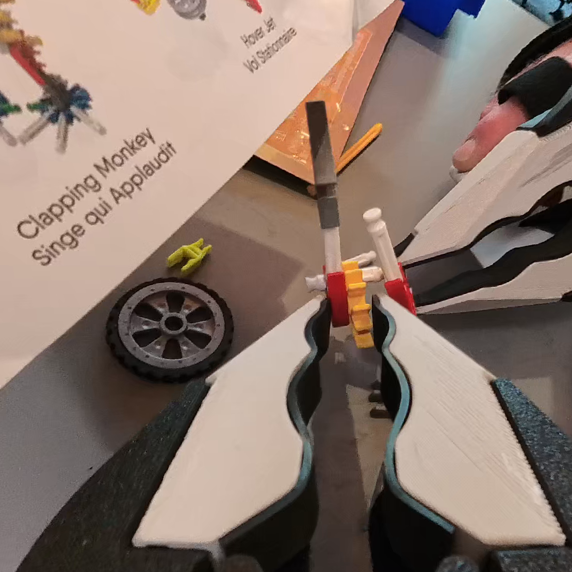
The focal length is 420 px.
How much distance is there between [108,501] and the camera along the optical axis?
0.230 feet

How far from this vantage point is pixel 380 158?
0.895 feet

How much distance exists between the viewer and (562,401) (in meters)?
0.19

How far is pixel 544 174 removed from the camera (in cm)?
14.1

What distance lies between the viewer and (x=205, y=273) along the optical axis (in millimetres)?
198

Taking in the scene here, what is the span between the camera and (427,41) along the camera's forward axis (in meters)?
0.38

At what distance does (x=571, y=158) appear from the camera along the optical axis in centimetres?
14.0

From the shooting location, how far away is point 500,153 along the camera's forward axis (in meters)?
0.15

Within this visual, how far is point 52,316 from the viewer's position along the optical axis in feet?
0.23

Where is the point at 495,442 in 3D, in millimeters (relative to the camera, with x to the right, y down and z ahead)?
(40, 30, 69)

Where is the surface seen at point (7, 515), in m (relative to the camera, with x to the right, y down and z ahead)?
(-0.082, 0.072, 0.134)
